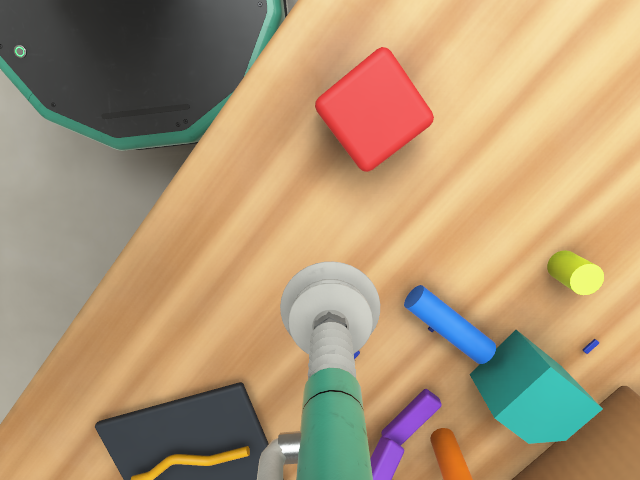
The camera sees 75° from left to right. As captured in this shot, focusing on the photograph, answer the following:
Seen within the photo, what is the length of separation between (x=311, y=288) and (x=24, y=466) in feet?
1.306

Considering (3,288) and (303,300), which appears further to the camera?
(3,288)

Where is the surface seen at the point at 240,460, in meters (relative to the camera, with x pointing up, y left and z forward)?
(-0.198, 0.071, 0.376)

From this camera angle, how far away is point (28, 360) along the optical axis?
1.203 metres

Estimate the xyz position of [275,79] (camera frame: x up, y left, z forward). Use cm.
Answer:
(11.3, 3.1, 29.5)

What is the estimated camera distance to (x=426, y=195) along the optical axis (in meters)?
0.316

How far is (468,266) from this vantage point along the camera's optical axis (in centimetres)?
33.2

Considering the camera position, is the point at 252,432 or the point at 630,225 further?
the point at 252,432

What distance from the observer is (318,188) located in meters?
0.316

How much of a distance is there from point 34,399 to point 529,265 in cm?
43.7

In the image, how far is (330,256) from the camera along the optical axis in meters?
0.330

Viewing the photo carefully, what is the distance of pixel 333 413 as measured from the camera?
10.7 cm

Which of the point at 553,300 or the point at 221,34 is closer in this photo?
the point at 553,300

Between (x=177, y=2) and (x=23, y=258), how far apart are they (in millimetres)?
816

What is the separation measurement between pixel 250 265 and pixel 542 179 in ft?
0.761

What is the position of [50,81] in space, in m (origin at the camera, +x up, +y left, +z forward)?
(0.288, 0.489, 0.759)

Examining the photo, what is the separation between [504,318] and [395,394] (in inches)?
4.44

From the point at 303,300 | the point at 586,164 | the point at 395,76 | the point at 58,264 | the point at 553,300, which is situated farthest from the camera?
the point at 58,264

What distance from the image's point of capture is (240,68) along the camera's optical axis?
0.751m

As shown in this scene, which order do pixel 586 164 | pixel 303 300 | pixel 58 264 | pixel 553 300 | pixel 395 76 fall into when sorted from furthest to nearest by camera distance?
pixel 58 264 → pixel 553 300 → pixel 586 164 → pixel 395 76 → pixel 303 300

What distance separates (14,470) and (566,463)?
1.630 feet

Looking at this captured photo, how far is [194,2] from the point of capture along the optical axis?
0.722 metres

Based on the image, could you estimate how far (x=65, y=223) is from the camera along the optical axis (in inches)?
42.93
